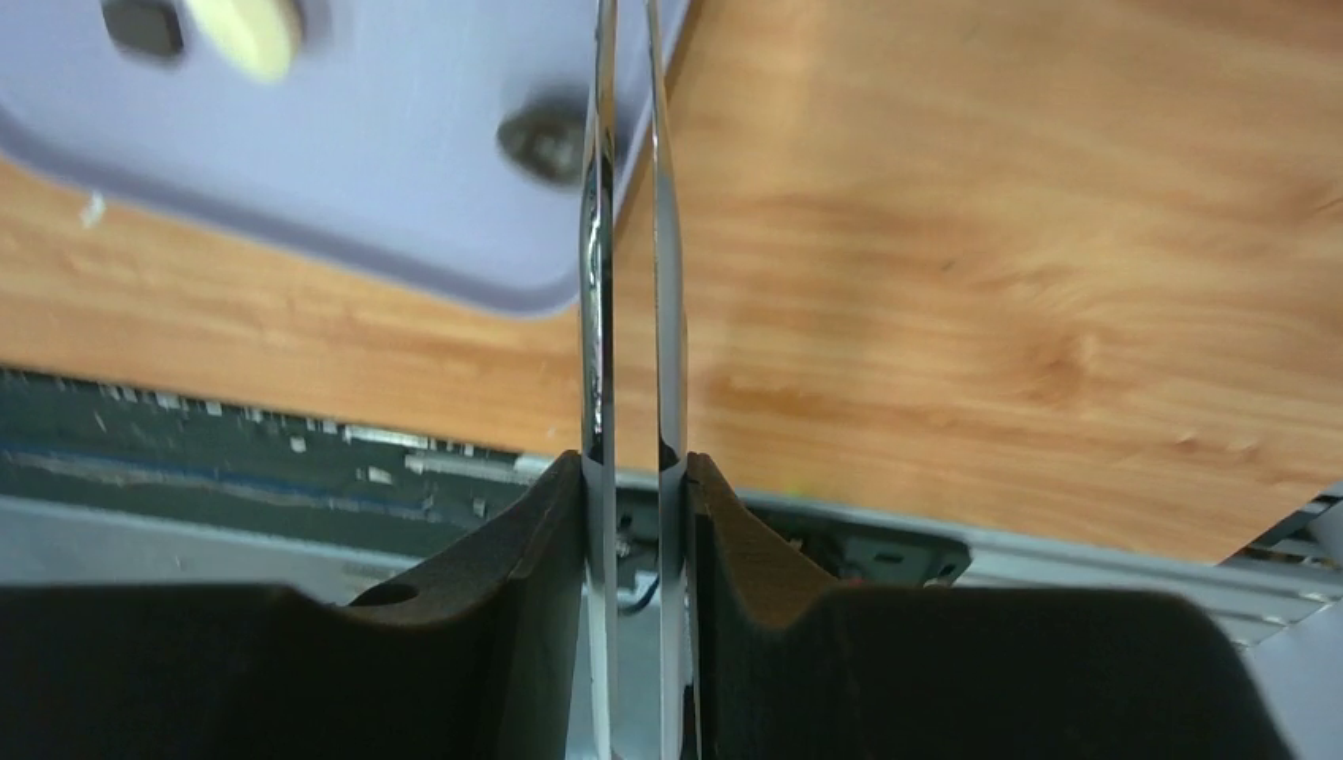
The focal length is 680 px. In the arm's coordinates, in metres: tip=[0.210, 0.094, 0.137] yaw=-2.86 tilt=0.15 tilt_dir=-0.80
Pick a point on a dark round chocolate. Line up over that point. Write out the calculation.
Dark round chocolate: at (547, 140)
Where the gripper would land: (674, 201)
Error right in the picture ≈ -0.038 m
Error up in the picture ≈ 0.030 m
Picture right, in the arm's axes = (cos(yaw), sin(yaw)) = (cos(-2.86), sin(-2.86)) = (-0.961, -0.278)
Picture up, in the arm's axes = (-sin(yaw), cos(yaw)) = (0.278, -0.961)
Move = error right * picture right + error up * picture up = -0.038 * (-0.961, -0.278) + 0.030 * (0.278, -0.961) = (0.045, -0.018) m
Goal = tip + move = (0.210, 0.094) + (0.045, -0.018) = (0.255, 0.076) m
Length of the move = sqrt(0.045^2 + (-0.018)^2) = 0.048 m
Lined up to begin with (within 0.02 m)? 0.048 >= 0.02, so no
